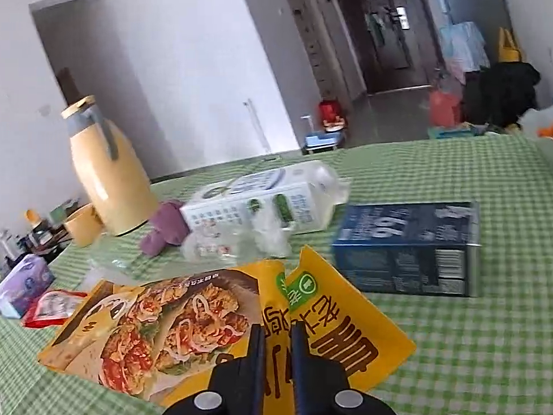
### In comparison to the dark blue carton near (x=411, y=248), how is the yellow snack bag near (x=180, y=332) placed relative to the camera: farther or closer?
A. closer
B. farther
A

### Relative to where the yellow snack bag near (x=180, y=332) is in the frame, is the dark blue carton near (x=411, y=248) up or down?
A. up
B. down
A

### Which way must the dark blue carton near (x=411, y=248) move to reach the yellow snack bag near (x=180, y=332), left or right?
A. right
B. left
B

